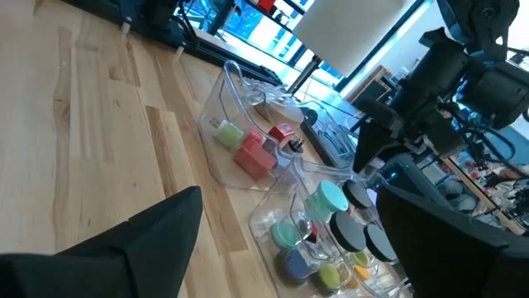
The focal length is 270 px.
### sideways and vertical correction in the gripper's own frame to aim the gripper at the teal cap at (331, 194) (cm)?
Shift 6.2 cm right and 10.5 cm down.

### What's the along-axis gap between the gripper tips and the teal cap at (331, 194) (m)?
Close to 0.180 m.

